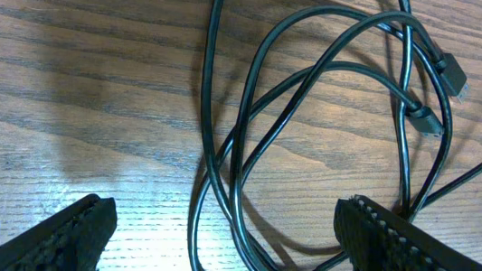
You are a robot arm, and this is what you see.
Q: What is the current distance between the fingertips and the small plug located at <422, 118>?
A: 14.5cm.
